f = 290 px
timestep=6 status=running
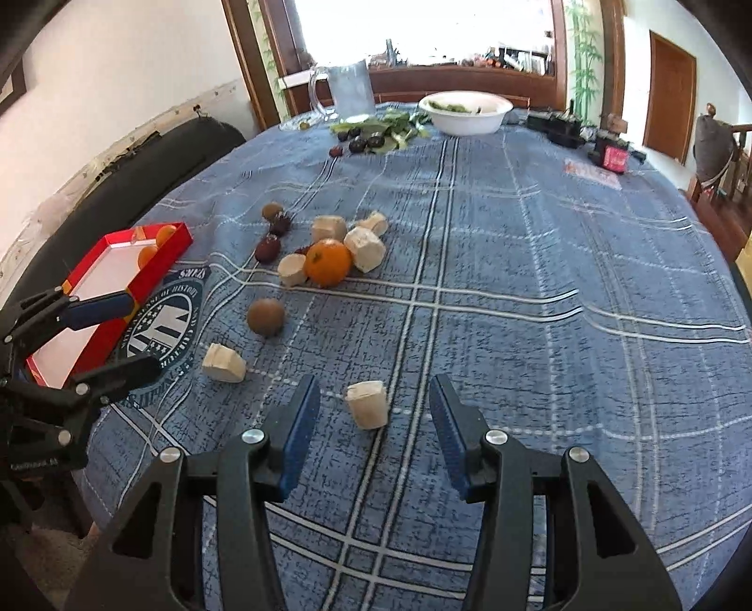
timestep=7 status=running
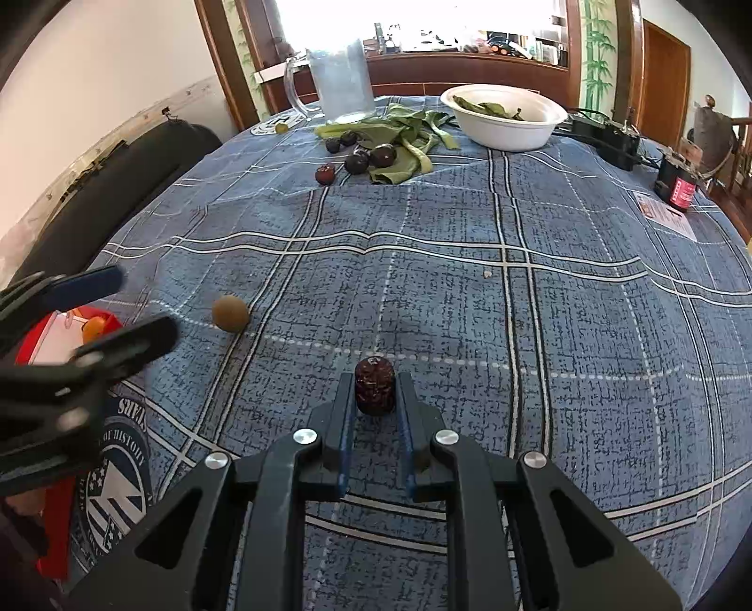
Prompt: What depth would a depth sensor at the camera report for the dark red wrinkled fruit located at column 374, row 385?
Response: ~11.5 cm

